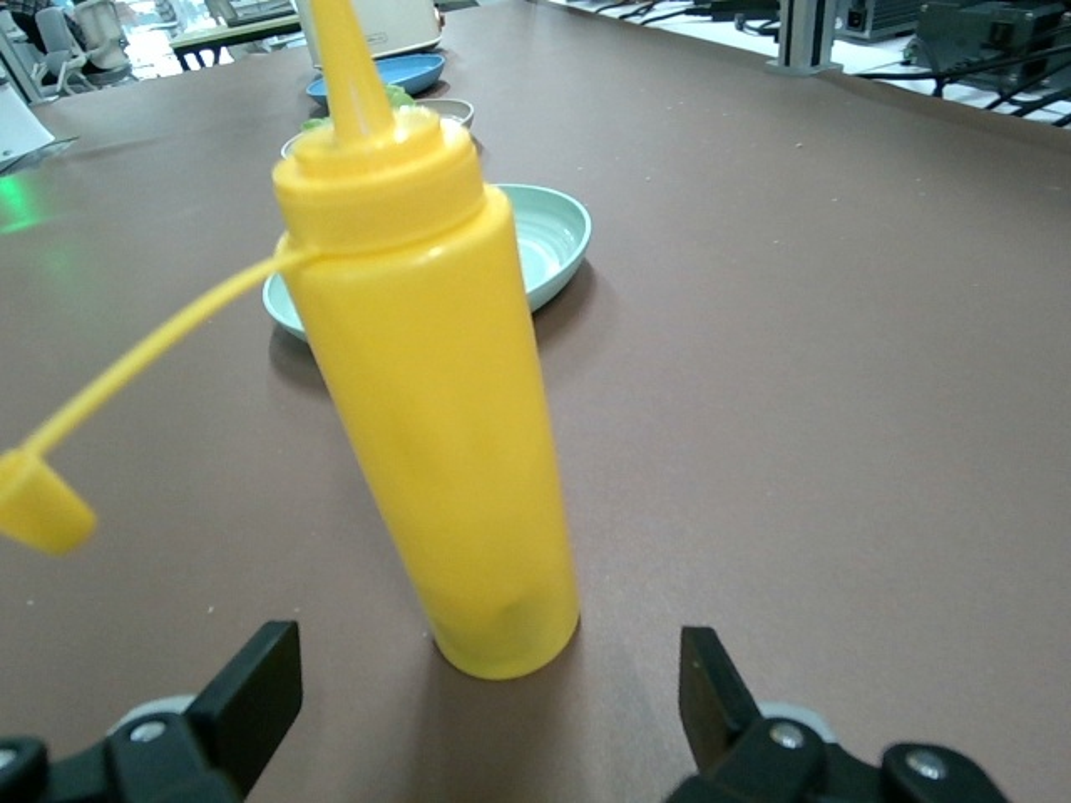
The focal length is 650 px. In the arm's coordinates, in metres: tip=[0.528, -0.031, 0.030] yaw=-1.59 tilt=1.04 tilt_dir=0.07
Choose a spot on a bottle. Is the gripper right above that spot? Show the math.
Bottle: pixel (410, 305)
Going straight down, the gripper lands at: (522, 709)
Gap right in the image: about 0.004 m
Gap up in the image: about 0.007 m
Image right, in the arm's axes = (cos(yaw), sin(yaw)) = (cos(-1.59), sin(-1.59)) = (-0.019, -1.000)
Image up, in the arm's axes = (-sin(yaw), cos(yaw)) = (1.000, -0.019)
Move = gap right * image right + gap up * image up = 0.004 * (-0.019, -1.000) + 0.007 * (1.000, -0.019) = (0.007, -0.004) m
New position = tip + move = (0.528, -0.031) + (0.007, -0.004) = (0.535, -0.035) m
Distance to move = sqrt(0.007^2 + (-0.004)^2) = 0.008 m
Lined up (within 0.02 m)? 0.008 < 0.02, so yes
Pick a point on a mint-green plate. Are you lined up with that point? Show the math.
Mint-green plate: pixel (553, 218)
Going straight down, the gripper lands at: (522, 709)
Gap right in the image: about 0.022 m
Gap up in the image: about 0.315 m
Image right, in the arm's axes = (cos(yaw), sin(yaw)) = (cos(-1.59), sin(-1.59)) = (-0.019, -1.000)
Image up, in the arm's axes = (-sin(yaw), cos(yaw)) = (1.000, -0.019)
Move = gap right * image right + gap up * image up = 0.022 * (-0.019, -1.000) + 0.315 * (1.000, -0.019) = (0.315, -0.028) m
New position = tip + move = (0.528, -0.031) + (0.315, -0.028) = (0.843, -0.059) m
Distance to move = sqrt(0.315^2 + (-0.028)^2) = 0.316 m
Lined up (within 0.02 m)? 0.316 >= 0.02, so no
